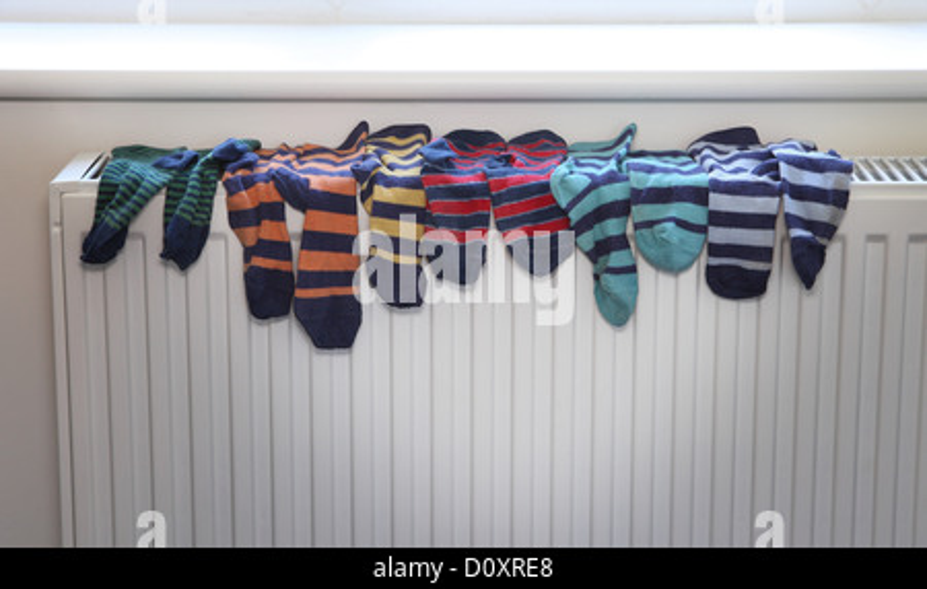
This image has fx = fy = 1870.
The estimated depth of the teal striped sock at (602, 219) from the camera is 1.55 m.
The real-world width of the blue and white striped sock at (740, 211) is close to 0.06 m.
